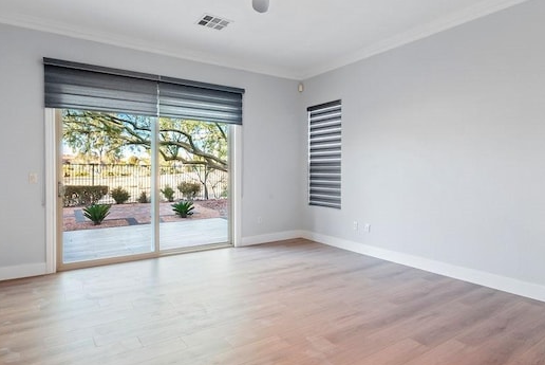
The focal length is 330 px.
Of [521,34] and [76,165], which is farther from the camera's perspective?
[76,165]

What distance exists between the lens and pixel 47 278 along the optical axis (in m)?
3.89

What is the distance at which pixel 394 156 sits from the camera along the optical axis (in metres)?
4.27

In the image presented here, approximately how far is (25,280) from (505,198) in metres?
5.08

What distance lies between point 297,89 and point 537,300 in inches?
174

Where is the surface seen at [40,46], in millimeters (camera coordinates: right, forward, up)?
(-2629, 3950, 1558)

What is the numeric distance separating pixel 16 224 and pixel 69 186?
0.65 m

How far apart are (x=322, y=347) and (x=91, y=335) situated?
1673mm

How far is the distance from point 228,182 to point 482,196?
3505mm

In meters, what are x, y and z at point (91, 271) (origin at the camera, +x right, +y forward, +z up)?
(-2.13, 4.14, -1.05)

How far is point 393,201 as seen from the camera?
4295 mm

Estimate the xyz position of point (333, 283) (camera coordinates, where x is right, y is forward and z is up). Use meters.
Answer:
(0.66, 3.56, -1.07)

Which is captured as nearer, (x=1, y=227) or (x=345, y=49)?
(x=1, y=227)

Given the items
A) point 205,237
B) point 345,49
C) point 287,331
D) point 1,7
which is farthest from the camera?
point 205,237

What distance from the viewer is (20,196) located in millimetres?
3928

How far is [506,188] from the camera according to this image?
3.15 meters

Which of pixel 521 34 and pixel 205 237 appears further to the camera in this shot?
pixel 205 237

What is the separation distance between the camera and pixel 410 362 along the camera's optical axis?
6.86 feet

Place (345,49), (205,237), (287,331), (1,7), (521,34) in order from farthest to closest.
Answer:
1. (205,237)
2. (345,49)
3. (1,7)
4. (521,34)
5. (287,331)

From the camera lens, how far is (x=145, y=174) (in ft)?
15.4

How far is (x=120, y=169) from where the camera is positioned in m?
4.58

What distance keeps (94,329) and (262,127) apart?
3654 mm

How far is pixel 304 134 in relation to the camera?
5.76 metres
